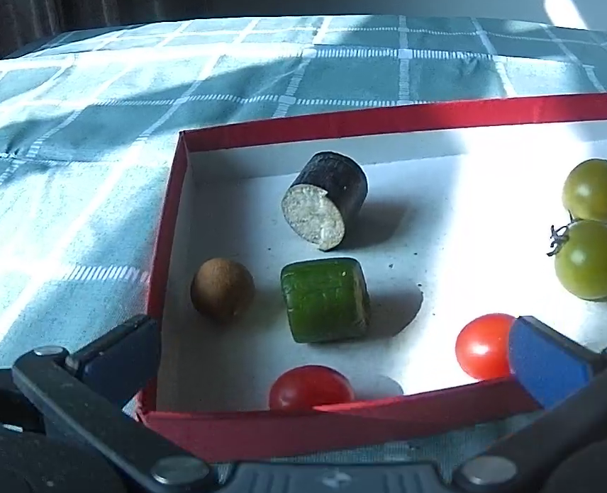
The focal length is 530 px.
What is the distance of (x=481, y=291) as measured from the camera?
0.23 m

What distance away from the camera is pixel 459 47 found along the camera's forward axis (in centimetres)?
49.2

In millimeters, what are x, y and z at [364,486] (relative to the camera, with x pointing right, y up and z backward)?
(7, -30, -60)

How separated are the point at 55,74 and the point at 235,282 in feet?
1.39

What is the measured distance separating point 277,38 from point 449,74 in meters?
0.20

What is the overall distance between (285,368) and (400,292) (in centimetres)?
6.3

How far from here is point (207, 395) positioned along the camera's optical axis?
19.2 centimetres

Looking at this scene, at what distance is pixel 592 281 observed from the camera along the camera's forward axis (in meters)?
0.20

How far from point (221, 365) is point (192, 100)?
26.9 cm

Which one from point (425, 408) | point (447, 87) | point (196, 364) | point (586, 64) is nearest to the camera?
point (425, 408)

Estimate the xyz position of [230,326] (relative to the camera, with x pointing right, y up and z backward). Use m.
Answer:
(-0.030, -0.034, -0.219)

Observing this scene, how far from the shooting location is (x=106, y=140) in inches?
14.46

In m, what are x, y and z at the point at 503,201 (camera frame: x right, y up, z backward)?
(0.110, 0.024, -0.276)

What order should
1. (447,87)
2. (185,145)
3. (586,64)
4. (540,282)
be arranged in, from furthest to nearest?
(586,64), (447,87), (185,145), (540,282)

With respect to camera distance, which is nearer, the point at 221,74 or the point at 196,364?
the point at 196,364

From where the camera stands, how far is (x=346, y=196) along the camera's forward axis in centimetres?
24.0

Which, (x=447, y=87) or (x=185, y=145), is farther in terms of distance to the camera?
(x=447, y=87)

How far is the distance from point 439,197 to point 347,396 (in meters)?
0.15

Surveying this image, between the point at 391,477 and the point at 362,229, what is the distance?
208 mm

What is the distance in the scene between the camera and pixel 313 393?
164 mm

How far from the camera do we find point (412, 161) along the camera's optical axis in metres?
0.31

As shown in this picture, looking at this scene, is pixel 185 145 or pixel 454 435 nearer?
pixel 454 435

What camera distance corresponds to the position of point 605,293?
0.668 ft
